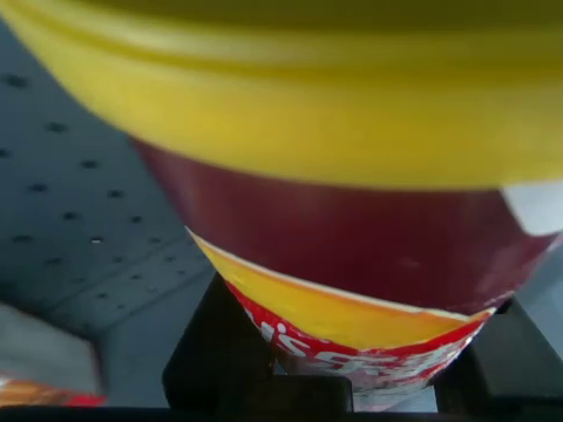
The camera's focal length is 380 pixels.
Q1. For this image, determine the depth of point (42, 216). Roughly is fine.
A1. 20 cm

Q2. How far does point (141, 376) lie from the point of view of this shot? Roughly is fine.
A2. 27 cm

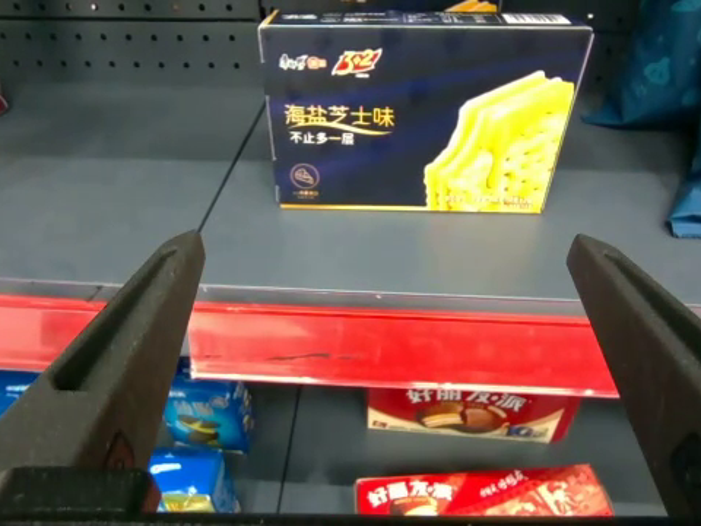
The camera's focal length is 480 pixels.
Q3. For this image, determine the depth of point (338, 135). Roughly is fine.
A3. 26 cm

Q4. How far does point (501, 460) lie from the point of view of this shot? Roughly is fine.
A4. 55 cm

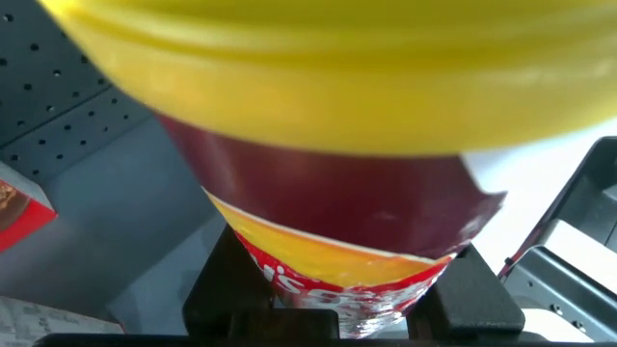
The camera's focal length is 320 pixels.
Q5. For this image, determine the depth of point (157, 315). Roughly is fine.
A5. 25 cm

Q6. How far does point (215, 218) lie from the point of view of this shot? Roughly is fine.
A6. 29 cm

